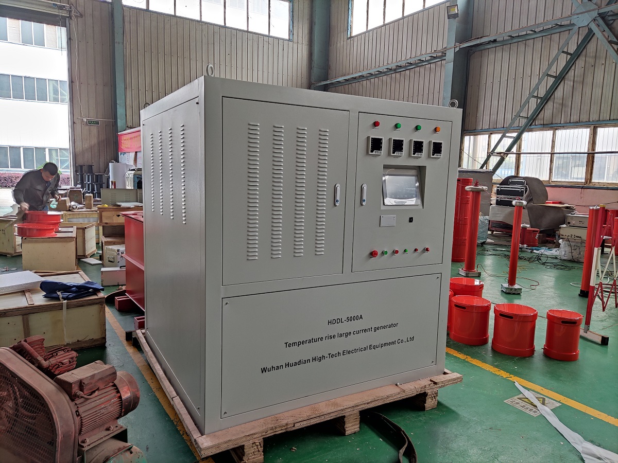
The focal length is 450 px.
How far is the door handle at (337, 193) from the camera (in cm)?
232.0
